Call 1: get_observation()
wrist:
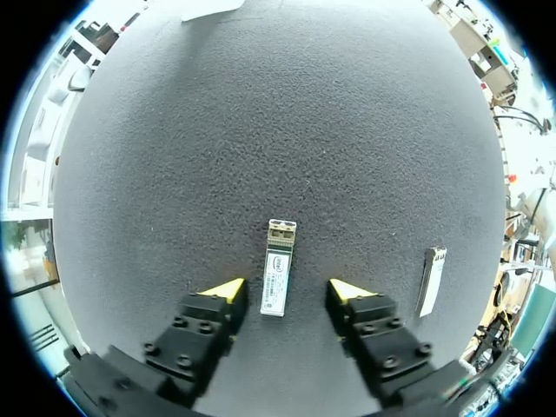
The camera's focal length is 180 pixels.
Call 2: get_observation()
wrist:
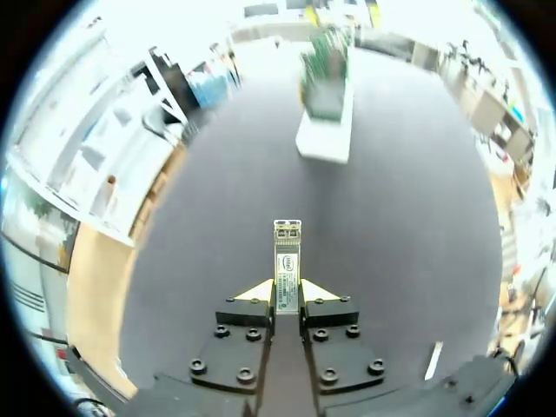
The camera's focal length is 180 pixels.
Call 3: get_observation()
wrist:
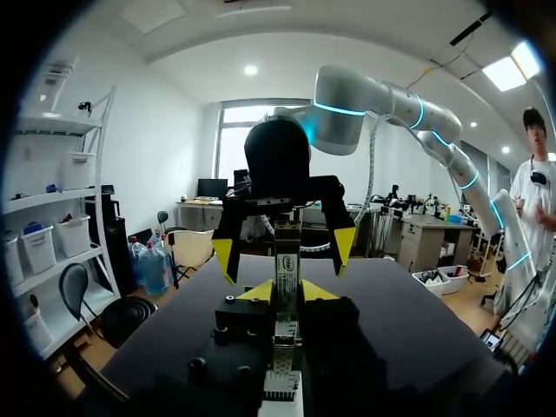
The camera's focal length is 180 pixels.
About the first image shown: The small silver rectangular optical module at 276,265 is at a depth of 0.091 metres.
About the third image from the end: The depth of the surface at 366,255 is 0.100 metres.
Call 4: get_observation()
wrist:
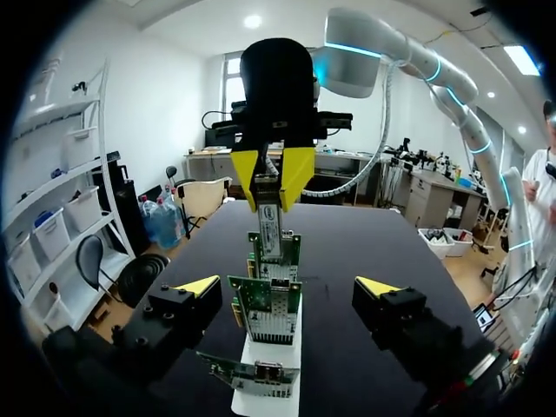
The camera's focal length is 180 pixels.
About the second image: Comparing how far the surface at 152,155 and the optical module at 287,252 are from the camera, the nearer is the optical module at 287,252.
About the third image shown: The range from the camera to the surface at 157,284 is 1.323 metres.
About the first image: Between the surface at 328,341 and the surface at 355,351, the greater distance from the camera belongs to the surface at 328,341.
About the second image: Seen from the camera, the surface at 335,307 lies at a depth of 0.077 metres.
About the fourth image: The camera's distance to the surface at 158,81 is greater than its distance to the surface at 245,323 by 1.306 metres.
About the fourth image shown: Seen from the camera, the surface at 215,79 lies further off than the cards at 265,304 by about 2.339 metres.
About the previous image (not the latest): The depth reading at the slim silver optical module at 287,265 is 0.109 metres.
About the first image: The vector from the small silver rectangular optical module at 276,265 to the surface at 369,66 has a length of 0.161 metres.
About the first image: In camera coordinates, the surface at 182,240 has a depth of 0.098 metres.
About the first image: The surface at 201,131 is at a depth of 0.099 metres.
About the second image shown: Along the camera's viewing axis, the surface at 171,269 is 0.224 metres out.
